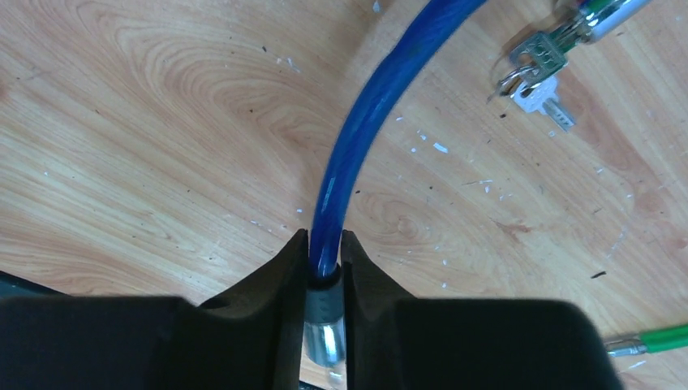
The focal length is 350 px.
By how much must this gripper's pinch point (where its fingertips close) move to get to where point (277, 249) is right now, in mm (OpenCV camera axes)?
(-30, 13, 52)

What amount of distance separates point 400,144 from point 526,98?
0.059m

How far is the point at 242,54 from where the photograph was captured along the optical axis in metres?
0.141

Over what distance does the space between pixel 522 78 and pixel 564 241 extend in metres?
0.113

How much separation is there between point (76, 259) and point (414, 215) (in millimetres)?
194

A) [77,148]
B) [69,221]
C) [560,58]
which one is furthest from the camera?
[69,221]

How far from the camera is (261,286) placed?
0.085 meters

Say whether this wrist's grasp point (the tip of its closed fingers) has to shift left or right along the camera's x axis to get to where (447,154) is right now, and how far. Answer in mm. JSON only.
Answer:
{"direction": "right", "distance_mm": 58}

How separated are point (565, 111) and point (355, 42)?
0.337 feet

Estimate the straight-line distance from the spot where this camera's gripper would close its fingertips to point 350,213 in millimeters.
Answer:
42

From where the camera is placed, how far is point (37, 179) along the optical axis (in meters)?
0.168

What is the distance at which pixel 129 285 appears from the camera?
21.2cm

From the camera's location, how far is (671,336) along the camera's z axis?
26.0cm

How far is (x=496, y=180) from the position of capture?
18.2 cm

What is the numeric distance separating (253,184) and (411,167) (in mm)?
80

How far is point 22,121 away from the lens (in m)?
0.152

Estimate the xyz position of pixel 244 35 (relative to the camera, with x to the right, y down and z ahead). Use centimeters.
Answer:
(-3.8, -6.2, 13.7)

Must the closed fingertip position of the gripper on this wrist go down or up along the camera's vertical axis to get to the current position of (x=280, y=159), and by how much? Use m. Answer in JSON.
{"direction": "up", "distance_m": 0.035}

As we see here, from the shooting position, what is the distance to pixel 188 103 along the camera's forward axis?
151mm

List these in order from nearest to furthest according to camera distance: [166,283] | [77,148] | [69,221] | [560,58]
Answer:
1. [560,58]
2. [77,148]
3. [69,221]
4. [166,283]

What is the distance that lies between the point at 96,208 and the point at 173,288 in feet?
0.219

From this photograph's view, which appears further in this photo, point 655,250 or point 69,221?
point 655,250

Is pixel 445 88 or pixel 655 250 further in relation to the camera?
pixel 655 250

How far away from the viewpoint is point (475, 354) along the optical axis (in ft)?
0.099

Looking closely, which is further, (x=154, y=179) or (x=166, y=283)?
(x=166, y=283)

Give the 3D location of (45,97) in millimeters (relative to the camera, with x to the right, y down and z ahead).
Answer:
(-126, -40, 147)

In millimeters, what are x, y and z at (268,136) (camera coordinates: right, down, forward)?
(-34, -26, 161)
